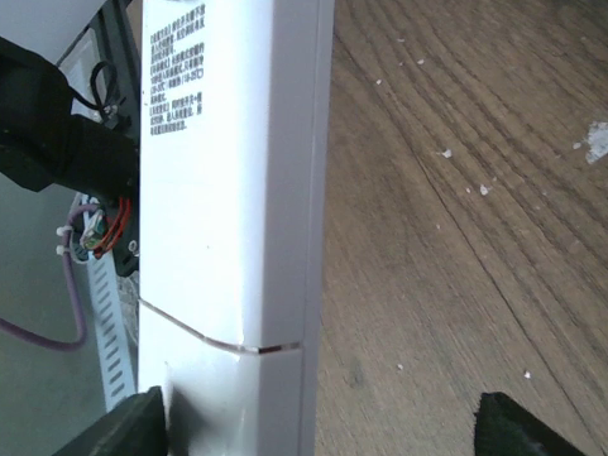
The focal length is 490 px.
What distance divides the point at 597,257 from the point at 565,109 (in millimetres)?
78

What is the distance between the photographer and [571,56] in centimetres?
24.5

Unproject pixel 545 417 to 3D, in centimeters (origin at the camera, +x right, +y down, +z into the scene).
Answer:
(10.5, 8.2, 20.4)

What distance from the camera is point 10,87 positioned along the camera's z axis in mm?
356

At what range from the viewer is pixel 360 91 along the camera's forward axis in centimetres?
32.8

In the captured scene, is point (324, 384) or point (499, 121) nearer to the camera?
point (499, 121)

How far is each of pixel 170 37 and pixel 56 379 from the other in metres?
0.445

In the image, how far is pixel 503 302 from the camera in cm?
23.0

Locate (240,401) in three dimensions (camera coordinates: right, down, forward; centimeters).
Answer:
(-1.1, 2.9, 8.2)

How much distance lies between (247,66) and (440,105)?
9.11 inches

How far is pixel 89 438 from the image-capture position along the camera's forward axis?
7.2 centimetres

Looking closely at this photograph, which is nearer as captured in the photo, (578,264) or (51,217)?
(578,264)

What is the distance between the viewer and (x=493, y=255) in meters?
0.240

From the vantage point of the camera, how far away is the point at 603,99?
0.229 m

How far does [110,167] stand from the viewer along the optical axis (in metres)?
0.430

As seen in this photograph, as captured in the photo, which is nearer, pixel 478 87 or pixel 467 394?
pixel 467 394

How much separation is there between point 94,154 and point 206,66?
368mm

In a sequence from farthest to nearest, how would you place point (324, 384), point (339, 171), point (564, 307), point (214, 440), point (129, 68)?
point (129, 68) → point (339, 171) → point (324, 384) → point (564, 307) → point (214, 440)

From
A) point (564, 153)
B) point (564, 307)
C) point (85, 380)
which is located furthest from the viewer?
point (85, 380)

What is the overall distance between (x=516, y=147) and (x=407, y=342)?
11.6 centimetres

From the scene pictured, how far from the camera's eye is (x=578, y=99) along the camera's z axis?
236mm

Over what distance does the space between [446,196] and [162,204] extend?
19.4 centimetres

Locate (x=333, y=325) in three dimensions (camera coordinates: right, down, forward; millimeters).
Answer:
(17, 57, 288)
